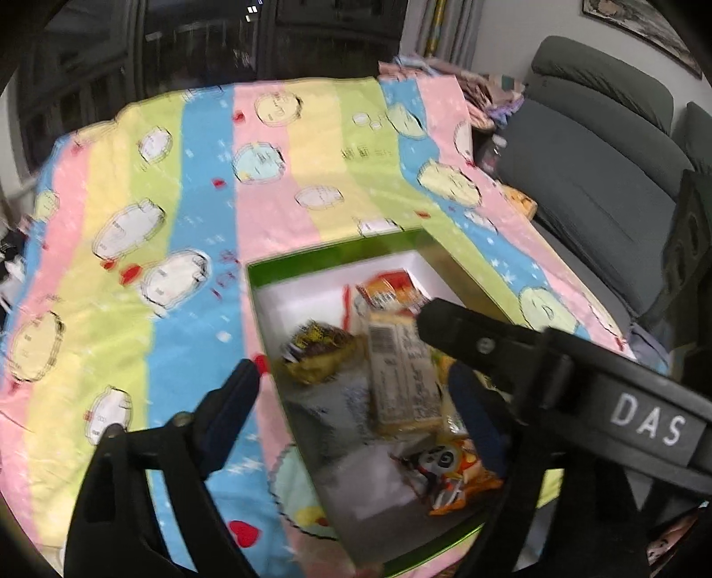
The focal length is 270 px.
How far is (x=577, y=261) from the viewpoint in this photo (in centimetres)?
50.2

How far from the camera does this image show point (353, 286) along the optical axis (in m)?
0.308

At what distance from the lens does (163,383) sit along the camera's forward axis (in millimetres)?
211

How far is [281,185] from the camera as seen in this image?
48.1cm

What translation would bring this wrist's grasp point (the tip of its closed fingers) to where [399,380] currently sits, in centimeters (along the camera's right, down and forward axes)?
(3.2, 3.1, 6.3)

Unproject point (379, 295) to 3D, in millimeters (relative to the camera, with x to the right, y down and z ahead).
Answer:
(23, 3, 275)

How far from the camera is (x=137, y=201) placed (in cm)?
39.9

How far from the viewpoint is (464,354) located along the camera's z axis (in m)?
0.085

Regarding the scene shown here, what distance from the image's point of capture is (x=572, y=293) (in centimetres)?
38.7

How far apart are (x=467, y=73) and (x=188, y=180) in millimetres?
794

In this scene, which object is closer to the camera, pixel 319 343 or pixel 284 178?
pixel 319 343

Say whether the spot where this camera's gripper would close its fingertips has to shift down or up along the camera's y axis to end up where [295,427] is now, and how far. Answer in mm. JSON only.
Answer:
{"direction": "down", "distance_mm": 65}

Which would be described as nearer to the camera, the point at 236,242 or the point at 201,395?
the point at 201,395

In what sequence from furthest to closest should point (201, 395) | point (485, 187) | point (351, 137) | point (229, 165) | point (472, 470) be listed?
point (485, 187) → point (351, 137) → point (229, 165) → point (201, 395) → point (472, 470)

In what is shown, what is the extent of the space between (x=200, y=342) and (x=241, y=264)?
0.399 ft

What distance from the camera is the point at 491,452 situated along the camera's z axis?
6.5 cm

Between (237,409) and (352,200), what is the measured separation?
42.9 cm

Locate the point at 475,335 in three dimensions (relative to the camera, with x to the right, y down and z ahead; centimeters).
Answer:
(3.8, 1.4, 8.1)

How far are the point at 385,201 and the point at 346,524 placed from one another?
0.472 metres

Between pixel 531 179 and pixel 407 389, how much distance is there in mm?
642

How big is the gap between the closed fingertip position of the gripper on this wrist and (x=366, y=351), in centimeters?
9.3

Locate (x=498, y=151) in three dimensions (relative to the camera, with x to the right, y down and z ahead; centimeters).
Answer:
(37.4, -36.9, 58.2)

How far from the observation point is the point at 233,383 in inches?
3.41

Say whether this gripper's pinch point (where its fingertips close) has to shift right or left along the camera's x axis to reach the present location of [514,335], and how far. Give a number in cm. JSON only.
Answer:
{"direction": "right", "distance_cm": 4.5}

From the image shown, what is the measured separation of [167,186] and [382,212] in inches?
17.07

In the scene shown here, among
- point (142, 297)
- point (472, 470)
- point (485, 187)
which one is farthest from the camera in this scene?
point (485, 187)

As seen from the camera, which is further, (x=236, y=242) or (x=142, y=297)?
(x=236, y=242)
